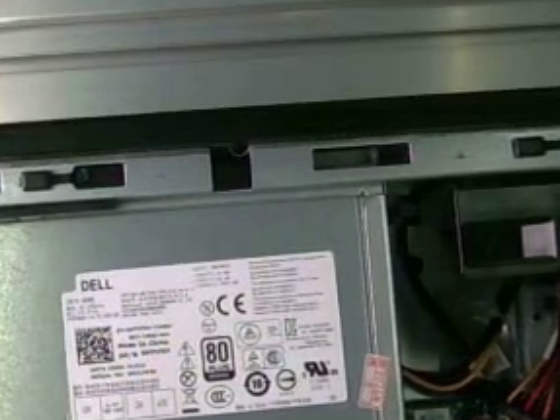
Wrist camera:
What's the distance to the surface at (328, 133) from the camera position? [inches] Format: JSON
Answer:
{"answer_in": 8.5}
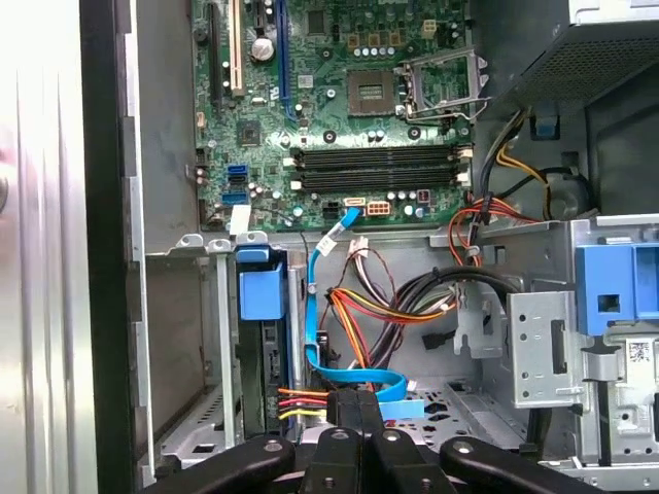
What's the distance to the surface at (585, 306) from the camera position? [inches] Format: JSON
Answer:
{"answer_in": 8.1}
